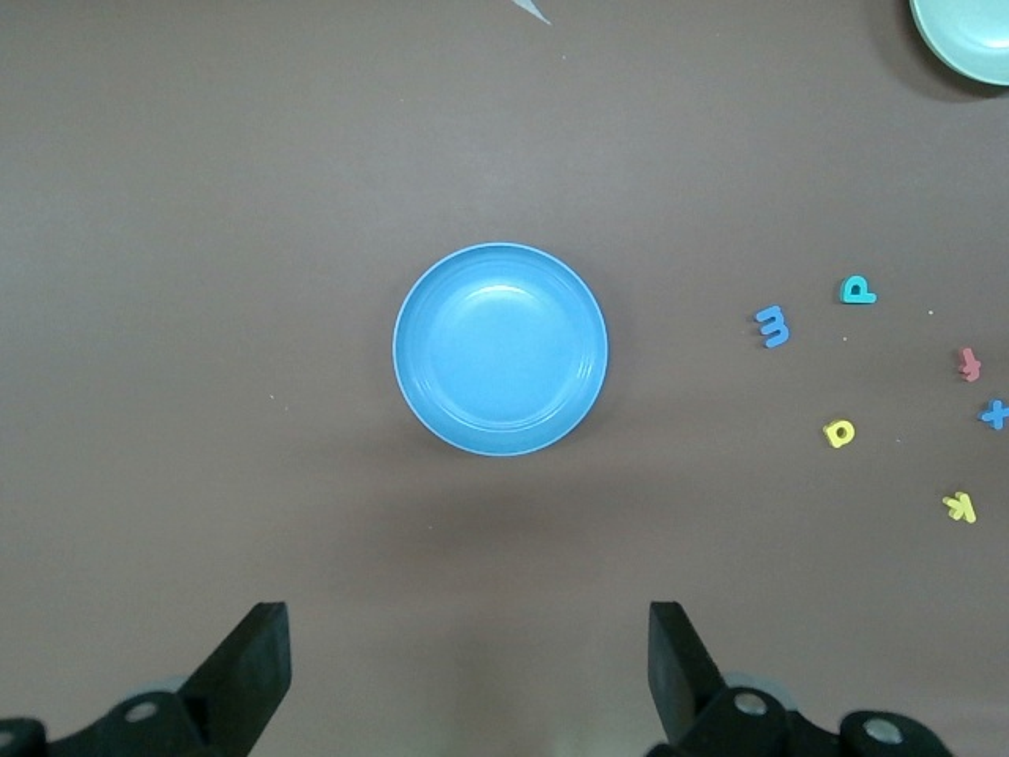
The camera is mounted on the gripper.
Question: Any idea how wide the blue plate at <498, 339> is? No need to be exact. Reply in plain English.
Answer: For the blue plate at <498, 339>, the width is 20 cm.

